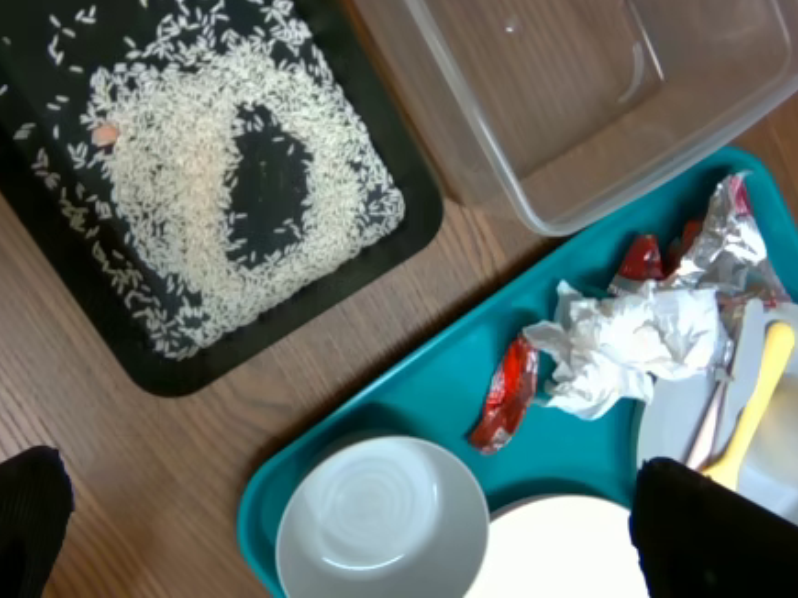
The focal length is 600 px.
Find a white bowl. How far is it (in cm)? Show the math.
Position in the image: (384, 521)
Endpoints: (283, 517), (488, 517)
Size in pixels = 488 - 283 = 205 px
Actual size ~ 11.8 cm
Distance = focal length * actual size / size in pixels = 600 * 11.8 / 205 = 34.5 cm
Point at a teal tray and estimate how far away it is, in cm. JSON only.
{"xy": [567, 454], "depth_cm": 39.5}
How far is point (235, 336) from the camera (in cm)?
34.2
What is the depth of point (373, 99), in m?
0.34
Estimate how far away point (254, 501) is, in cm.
34.9
